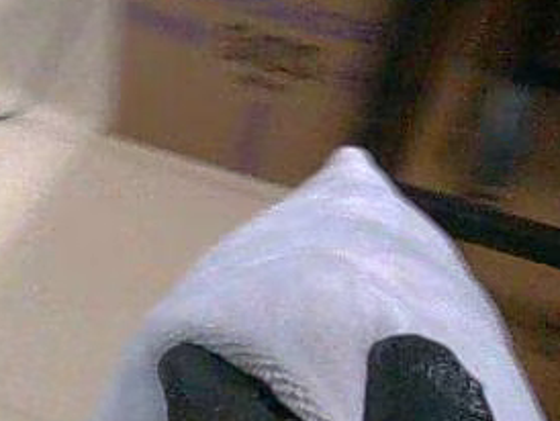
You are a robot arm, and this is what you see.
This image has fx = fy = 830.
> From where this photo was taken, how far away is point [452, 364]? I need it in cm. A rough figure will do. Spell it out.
eight centimetres
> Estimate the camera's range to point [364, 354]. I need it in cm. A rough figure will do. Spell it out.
eight centimetres
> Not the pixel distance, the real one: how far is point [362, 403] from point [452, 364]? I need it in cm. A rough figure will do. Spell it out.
one centimetre
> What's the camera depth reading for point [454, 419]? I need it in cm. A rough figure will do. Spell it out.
seven centimetres
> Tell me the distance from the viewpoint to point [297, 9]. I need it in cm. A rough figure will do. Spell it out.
one hundred ten centimetres
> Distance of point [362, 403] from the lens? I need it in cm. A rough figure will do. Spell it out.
seven centimetres
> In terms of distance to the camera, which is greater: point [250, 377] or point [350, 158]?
point [350, 158]
